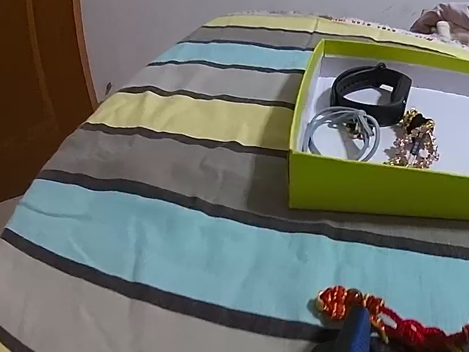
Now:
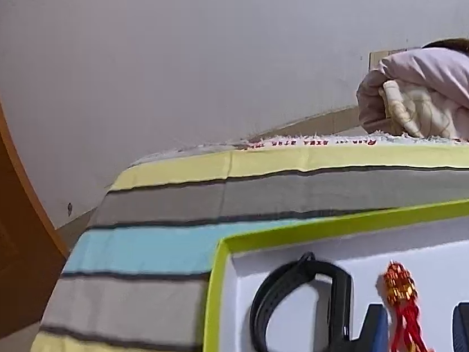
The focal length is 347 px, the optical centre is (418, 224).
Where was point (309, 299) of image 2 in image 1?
[375, 94]
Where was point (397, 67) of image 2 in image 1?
[451, 12]
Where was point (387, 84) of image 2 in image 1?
[440, 23]
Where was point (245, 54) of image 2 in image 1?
out of view
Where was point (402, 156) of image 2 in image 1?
[452, 51]
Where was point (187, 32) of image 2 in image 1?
out of view
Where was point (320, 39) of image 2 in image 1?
out of view
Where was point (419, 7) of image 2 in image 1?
out of view
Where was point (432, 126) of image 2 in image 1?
out of view
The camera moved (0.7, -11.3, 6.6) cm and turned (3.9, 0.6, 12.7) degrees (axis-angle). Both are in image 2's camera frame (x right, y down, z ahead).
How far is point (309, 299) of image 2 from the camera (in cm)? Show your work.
Same point in image 1: (375, 94)
Lens distortion: too large to triangulate
Estimated depth ≈ 18.6 cm
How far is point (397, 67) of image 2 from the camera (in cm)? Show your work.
Same point in image 1: (451, 12)
Lens distortion: too large to triangulate
Estimated depth ≈ 56.2 cm
